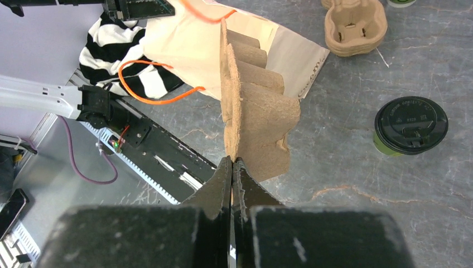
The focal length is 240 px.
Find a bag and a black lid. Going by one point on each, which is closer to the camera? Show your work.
Bag: pixel (181, 40), depth ≈ 38.6 cm
Black lid: pixel (411, 121), depth ≈ 34.9 cm
Compare the depths: 34.9 < 38.6
Closer to the camera: black lid
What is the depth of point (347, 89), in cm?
50.8
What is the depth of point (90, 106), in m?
0.54
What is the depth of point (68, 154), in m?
0.72
